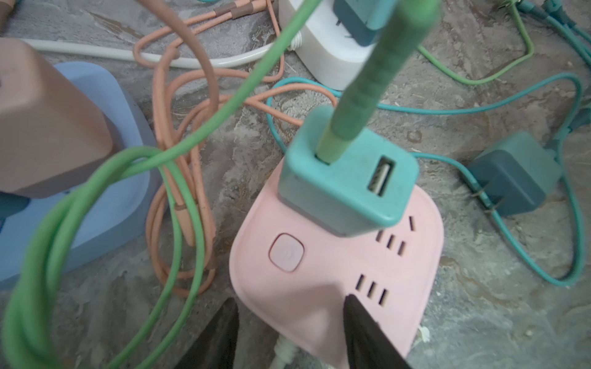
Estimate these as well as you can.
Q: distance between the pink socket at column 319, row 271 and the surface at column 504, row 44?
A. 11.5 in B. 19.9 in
A.

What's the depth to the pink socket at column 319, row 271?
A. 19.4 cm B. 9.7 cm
B.

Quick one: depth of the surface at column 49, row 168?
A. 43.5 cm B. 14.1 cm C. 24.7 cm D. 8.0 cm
D.

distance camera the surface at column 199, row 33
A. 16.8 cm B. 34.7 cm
A.

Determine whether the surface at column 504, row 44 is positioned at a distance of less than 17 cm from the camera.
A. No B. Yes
A.

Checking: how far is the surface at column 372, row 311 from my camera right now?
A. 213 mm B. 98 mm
B.

